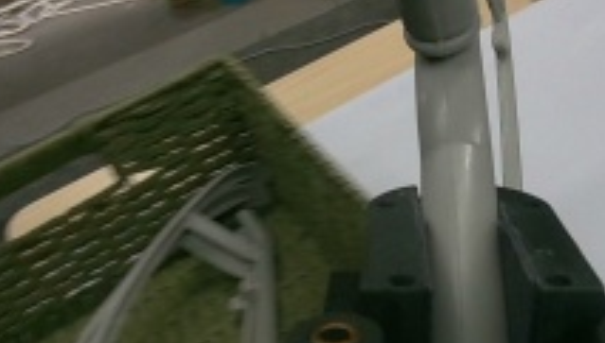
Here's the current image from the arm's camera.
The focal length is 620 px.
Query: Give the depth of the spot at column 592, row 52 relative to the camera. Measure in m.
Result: 0.497
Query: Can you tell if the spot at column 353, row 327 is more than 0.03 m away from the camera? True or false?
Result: true
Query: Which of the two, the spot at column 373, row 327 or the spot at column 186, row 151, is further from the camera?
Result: spot at column 186, row 151
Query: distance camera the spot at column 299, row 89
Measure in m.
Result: 0.573
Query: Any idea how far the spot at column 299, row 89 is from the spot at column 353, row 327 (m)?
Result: 0.509
